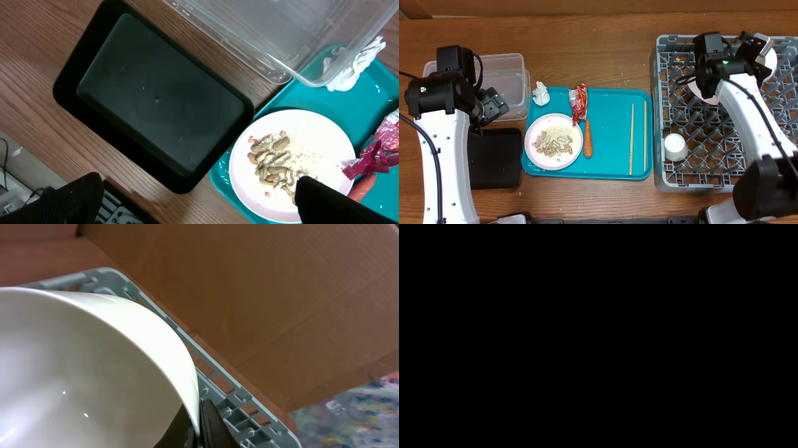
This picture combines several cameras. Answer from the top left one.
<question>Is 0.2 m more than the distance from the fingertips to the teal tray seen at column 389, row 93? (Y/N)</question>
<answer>N.</answer>
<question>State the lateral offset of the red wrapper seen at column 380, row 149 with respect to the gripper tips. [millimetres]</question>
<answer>Right: 265 mm.</answer>
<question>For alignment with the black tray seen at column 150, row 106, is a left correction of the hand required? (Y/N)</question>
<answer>Y.</answer>
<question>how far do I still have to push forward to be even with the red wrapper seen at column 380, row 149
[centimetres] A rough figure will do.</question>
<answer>17 cm.</answer>
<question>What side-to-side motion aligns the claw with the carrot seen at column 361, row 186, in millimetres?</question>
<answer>Right: 247 mm.</answer>
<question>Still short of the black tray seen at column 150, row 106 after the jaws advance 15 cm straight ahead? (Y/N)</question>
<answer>Y.</answer>
